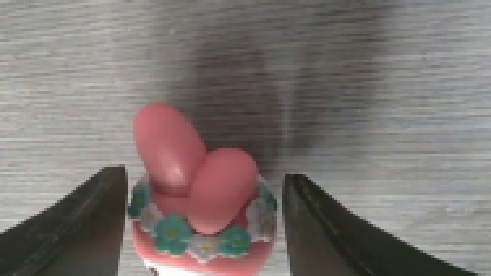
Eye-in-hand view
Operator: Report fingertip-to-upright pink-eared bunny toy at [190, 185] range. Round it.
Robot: 2 cm in a straight line.
